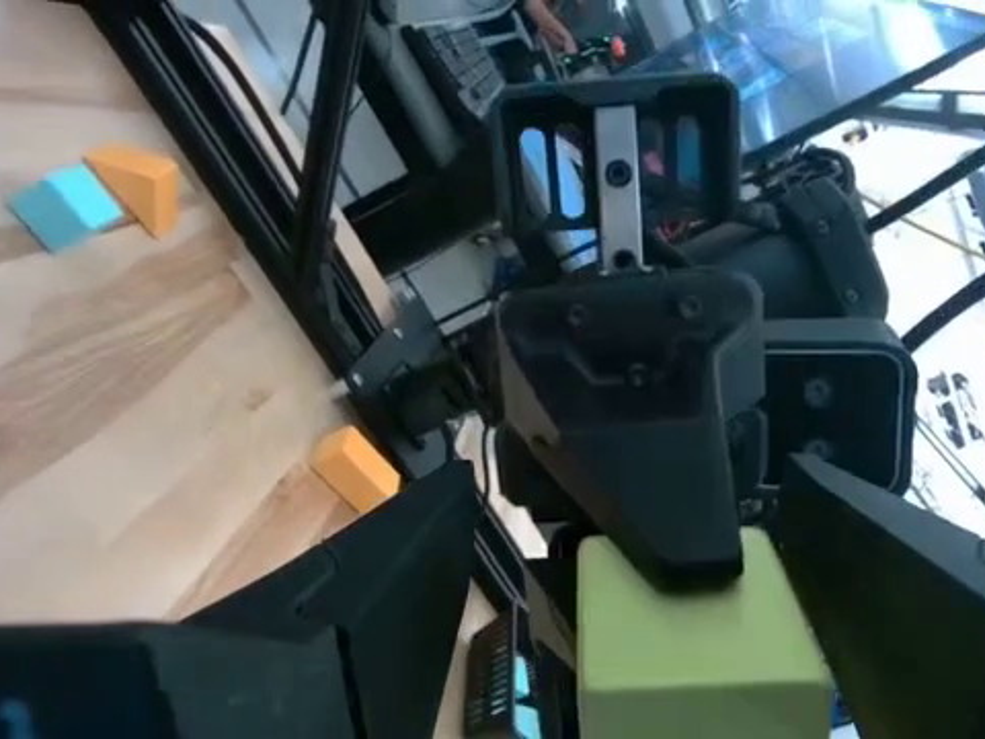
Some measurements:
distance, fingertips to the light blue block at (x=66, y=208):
35.9 cm
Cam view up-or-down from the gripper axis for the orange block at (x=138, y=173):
up
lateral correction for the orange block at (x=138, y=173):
left
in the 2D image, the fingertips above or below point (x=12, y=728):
above
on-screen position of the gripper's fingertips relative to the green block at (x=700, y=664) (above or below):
above
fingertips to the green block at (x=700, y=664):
right 0.6 cm, down 0.6 cm, back 3.1 cm
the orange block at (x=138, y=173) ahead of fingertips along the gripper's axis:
31.6 cm
